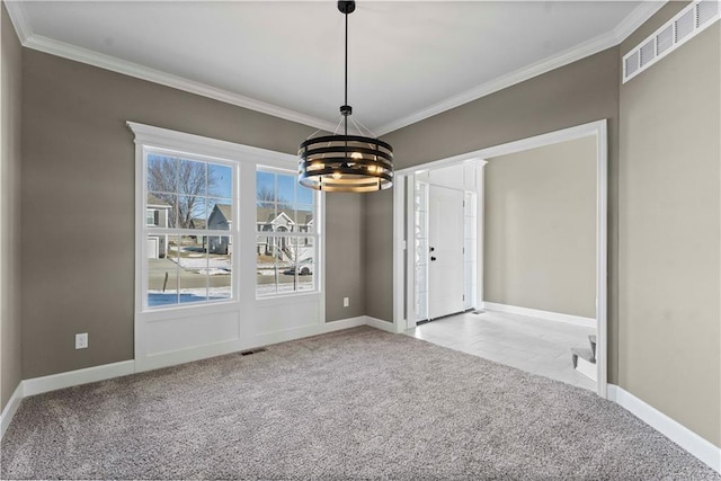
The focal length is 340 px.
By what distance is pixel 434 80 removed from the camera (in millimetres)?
3465

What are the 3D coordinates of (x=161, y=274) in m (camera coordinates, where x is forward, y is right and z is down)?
(3.44, -1.98, 0.34)

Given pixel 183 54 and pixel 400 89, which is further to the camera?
pixel 400 89

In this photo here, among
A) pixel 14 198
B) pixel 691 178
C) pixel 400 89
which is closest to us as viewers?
pixel 691 178

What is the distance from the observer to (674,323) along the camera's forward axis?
2.20 m

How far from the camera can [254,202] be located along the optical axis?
13.1 ft

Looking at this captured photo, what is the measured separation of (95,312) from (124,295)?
247mm

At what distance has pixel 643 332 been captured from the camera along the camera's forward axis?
2.44m

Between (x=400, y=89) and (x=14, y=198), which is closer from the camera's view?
(x=14, y=198)

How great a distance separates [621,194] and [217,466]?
10.8 feet

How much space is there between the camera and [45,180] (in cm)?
278

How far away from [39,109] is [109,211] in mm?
912

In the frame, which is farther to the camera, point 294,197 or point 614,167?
point 294,197

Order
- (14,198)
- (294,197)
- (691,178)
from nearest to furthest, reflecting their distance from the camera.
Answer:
(691,178), (14,198), (294,197)

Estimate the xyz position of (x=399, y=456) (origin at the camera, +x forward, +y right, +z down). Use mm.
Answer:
(1974, 222, 1238)

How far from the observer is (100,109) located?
120 inches

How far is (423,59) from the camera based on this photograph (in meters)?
3.06

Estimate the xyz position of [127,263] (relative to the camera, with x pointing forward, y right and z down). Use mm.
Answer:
(3170, -2139, 207)

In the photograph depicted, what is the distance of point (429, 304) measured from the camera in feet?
17.5

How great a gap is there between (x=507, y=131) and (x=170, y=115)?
3.36m

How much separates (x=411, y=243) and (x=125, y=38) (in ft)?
12.2

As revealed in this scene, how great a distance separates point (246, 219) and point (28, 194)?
179cm

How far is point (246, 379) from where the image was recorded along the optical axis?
10.2 ft
